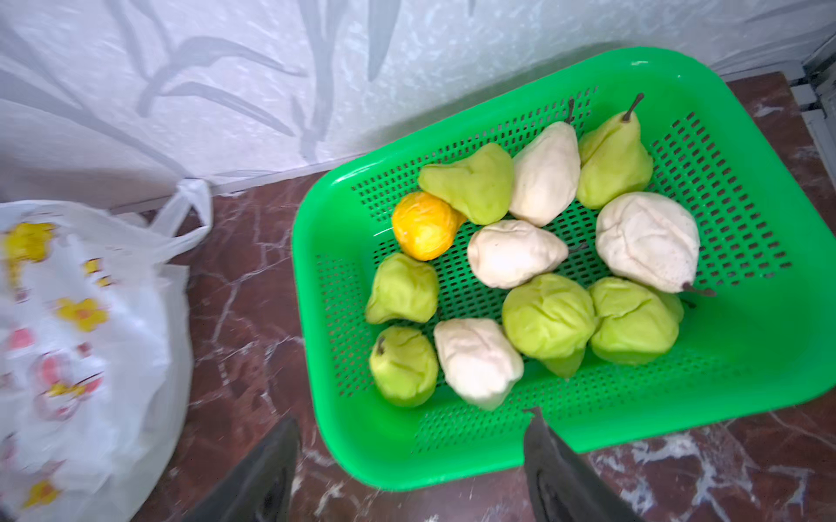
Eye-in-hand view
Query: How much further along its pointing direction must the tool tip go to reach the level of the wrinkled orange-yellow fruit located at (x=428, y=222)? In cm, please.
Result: About 21 centimeters.
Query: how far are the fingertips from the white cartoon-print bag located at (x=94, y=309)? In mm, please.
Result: I estimate 381 millimeters.
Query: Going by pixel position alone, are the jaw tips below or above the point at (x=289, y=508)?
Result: In the image, the jaw tips are above the point at (x=289, y=508).
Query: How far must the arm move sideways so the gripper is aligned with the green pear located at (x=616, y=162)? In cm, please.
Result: Close to 18 centimeters to the right.
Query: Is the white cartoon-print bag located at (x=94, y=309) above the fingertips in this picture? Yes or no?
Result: Yes.
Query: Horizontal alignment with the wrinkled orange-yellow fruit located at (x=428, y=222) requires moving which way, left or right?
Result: Should be right.
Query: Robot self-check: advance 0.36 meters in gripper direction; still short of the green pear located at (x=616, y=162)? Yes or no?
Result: No.
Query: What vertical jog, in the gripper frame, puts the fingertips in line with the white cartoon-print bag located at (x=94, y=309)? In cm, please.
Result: The gripper should go 9 centimeters down.
